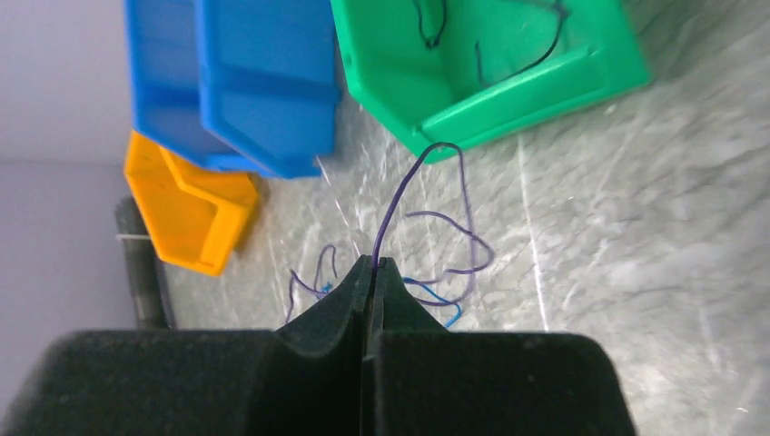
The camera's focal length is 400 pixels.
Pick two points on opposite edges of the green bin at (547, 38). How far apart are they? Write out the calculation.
True size ≈ 13.8 cm
Opposite edges: (346, 77), (650, 77)
Apparent size = 650 - 346 = 304 px
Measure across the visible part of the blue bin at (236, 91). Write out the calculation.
True size ≈ 17.9 cm
Opposite edges: (133, 89), (338, 89)
Apparent size = 338 - 133 = 205 px
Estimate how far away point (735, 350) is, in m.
0.173
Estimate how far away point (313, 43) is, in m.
0.304
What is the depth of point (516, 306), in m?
0.241
